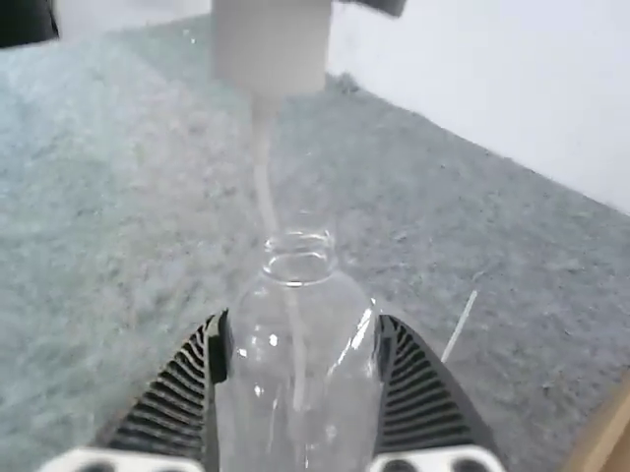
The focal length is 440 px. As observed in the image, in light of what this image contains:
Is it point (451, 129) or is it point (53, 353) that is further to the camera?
point (451, 129)

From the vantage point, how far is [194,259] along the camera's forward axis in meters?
0.300

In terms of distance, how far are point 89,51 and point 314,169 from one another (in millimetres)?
350

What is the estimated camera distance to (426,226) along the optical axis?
1.163 ft

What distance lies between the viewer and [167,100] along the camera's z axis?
46.7 centimetres

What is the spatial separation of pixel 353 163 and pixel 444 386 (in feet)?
1.104

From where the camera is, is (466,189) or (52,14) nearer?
(466,189)

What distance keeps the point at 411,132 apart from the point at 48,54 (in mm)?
433

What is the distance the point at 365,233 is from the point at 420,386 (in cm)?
24.8

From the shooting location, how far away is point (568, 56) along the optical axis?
38.1cm

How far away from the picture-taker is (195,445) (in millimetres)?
78

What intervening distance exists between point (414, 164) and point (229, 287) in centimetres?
22.7

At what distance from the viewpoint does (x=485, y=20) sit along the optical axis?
41.6 centimetres

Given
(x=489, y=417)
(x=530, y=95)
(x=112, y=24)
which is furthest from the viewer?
(x=112, y=24)

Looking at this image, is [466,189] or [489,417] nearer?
[489,417]

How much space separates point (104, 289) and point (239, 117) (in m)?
0.244

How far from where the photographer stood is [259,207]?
1.148ft

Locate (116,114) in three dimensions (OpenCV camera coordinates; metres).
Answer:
(-0.203, -0.120, 0.436)

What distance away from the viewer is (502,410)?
0.791 ft

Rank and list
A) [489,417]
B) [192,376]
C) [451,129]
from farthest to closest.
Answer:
[451,129] → [489,417] → [192,376]

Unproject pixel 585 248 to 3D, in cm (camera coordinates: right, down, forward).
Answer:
(20.9, 0.9, 35.7)

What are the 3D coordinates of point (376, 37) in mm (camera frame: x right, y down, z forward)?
(59, -226, 506)

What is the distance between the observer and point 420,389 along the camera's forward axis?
93mm
